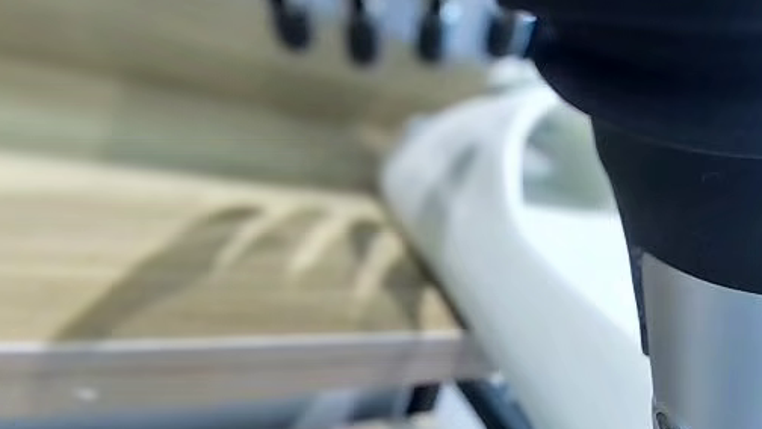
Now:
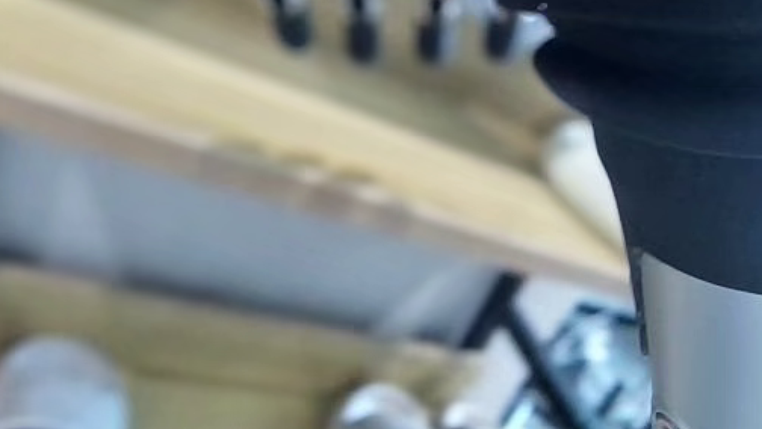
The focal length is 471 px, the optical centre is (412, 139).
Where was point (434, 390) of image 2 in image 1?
out of view
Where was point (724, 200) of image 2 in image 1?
on the gripper
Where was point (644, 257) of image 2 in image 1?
on the gripper
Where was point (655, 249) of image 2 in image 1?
on the gripper
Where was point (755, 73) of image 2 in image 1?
on the gripper
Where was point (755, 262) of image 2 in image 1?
on the gripper
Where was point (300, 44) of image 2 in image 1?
on the gripper
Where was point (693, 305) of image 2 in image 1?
on the gripper
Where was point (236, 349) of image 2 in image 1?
out of view
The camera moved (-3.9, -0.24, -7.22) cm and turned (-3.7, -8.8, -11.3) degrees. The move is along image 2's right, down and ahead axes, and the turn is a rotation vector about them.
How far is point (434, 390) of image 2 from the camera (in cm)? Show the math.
In image 1: out of view, so can't triangulate
Estimated depth ≈ 55.0 cm
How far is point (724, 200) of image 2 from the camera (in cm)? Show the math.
In image 1: it moves with the camera, so can't triangulate
Estimated depth ≈ 7.9 cm
